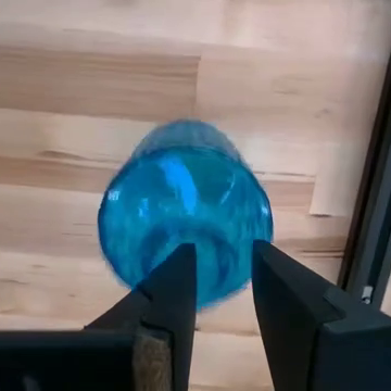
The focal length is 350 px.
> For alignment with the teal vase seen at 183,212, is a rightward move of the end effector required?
no
